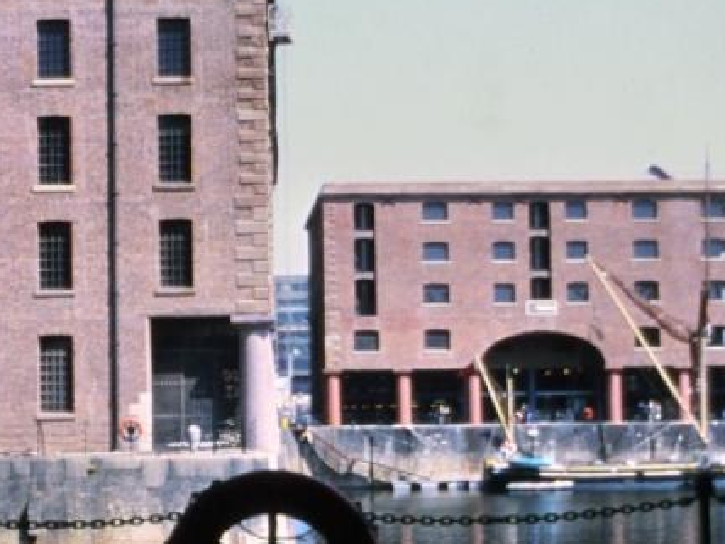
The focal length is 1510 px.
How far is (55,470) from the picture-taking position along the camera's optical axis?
27727mm

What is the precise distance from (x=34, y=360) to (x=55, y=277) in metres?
2.18

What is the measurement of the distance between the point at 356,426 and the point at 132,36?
111 feet

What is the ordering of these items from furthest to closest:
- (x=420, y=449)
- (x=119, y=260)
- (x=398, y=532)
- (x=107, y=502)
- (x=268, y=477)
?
(x=420, y=449) → (x=398, y=532) → (x=119, y=260) → (x=107, y=502) → (x=268, y=477)

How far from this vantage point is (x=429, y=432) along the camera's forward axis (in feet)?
222

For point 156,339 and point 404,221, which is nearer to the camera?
point 156,339

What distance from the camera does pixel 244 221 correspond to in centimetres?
3768

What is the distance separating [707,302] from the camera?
67.1 metres

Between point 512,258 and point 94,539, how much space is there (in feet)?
147

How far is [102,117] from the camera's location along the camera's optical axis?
3805 cm

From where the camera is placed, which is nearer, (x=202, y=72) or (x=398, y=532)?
(x=202, y=72)

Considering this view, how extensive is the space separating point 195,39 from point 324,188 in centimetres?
3134

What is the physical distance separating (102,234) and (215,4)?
6571 millimetres

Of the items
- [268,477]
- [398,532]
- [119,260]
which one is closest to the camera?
[268,477]

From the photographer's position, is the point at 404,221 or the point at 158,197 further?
the point at 404,221

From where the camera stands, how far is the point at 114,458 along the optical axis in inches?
1131

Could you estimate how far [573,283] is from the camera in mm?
69712

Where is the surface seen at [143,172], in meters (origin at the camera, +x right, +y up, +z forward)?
(-5.54, 2.53, 37.88)

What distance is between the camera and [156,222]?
1488 inches

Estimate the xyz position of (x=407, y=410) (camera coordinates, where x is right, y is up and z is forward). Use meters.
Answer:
(2.05, -6.35, 68.95)

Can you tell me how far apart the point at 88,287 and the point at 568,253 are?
36119 millimetres

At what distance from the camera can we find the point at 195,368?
37855 mm

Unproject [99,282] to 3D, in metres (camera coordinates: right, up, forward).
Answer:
(-6.61, -0.25, 37.51)
